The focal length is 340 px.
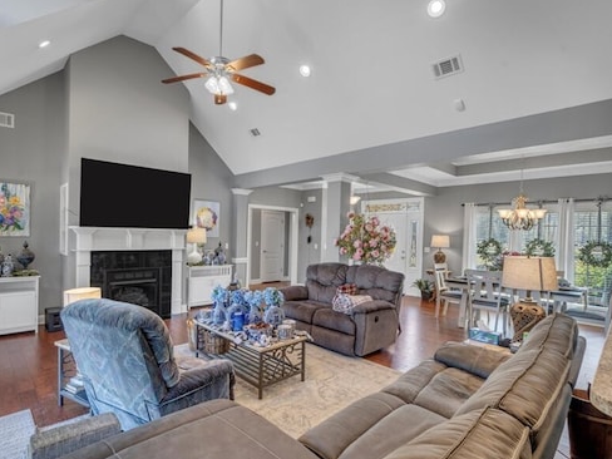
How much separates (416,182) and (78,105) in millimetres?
6494

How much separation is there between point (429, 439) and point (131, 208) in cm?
519

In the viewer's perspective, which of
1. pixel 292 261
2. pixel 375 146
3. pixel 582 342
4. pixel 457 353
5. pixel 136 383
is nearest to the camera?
pixel 136 383

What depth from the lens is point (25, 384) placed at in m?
2.99

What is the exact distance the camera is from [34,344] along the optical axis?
4045 mm

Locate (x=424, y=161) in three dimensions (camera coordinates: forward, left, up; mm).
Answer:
(4555, -1490, 869)

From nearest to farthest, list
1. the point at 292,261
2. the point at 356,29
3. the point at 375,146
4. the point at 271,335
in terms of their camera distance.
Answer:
the point at 271,335 < the point at 356,29 < the point at 375,146 < the point at 292,261

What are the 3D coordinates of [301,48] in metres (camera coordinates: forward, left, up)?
(4.34, 0.07, 2.26)

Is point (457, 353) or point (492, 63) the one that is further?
point (492, 63)

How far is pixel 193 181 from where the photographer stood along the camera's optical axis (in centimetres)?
681

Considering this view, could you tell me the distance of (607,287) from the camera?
21.2ft

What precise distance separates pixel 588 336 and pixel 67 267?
7.90 m

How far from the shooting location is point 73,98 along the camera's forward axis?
4696 mm

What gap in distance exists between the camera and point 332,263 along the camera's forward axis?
5157 millimetres

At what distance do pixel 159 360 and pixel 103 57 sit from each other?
5.08 meters

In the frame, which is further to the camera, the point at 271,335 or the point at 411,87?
the point at 411,87

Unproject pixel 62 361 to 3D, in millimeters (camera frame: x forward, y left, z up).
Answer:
(2593, 1957, -1060)

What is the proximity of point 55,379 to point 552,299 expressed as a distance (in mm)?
6719

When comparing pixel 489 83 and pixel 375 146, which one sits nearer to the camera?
pixel 489 83

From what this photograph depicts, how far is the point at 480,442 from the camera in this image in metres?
0.91

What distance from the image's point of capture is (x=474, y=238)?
7.91 metres

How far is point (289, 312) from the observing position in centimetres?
467

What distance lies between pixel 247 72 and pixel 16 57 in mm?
2748
